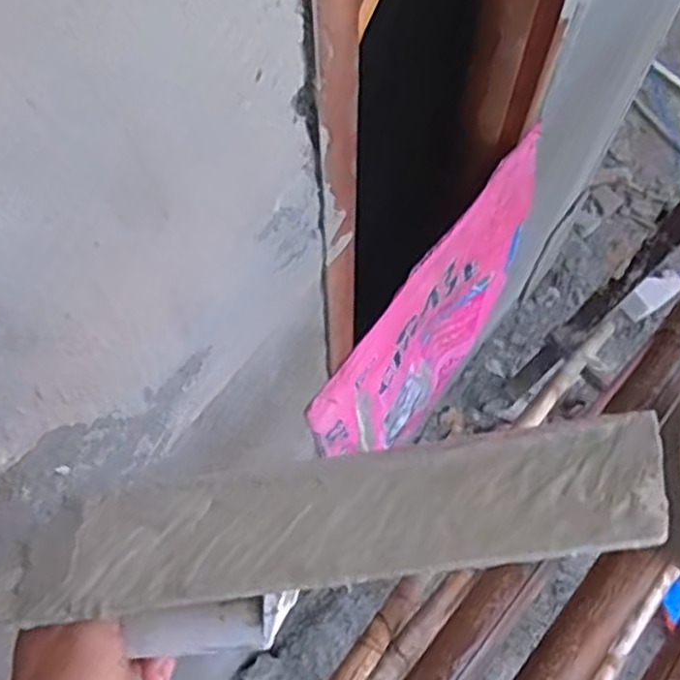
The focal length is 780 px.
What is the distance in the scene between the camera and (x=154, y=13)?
34.3 cm

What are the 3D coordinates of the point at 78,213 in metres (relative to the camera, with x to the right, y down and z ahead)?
(-0.127, -0.061, 0.378)

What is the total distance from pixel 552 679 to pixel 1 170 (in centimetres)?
50.9

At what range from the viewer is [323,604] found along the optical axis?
2.094 meters

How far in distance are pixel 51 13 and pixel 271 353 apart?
0.475 meters

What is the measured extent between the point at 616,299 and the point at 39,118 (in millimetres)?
1612

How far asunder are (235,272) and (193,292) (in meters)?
0.049

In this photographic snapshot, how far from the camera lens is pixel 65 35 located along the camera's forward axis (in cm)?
30.8

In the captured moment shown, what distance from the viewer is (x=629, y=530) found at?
0.745ft

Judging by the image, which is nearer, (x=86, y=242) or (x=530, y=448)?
(x=530, y=448)

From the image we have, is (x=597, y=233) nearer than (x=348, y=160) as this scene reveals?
No

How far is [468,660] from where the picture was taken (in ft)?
1.917

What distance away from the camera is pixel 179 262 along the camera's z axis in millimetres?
493

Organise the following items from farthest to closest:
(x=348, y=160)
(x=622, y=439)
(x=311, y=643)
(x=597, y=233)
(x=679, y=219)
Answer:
(x=597, y=233), (x=311, y=643), (x=679, y=219), (x=348, y=160), (x=622, y=439)

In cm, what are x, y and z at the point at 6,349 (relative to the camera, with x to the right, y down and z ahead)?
(-16.8, 0.5, 39.2)

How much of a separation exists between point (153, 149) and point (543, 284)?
7.124ft

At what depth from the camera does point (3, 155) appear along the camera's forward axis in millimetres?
316

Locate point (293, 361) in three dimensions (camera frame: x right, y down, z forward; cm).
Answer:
(-5.0, 2.4, 83.4)

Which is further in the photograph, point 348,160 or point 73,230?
point 348,160

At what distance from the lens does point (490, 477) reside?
283 mm

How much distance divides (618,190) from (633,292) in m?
1.175

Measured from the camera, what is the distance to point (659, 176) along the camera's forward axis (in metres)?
2.670

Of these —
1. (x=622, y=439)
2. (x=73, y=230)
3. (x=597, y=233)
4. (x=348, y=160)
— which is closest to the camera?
(x=622, y=439)
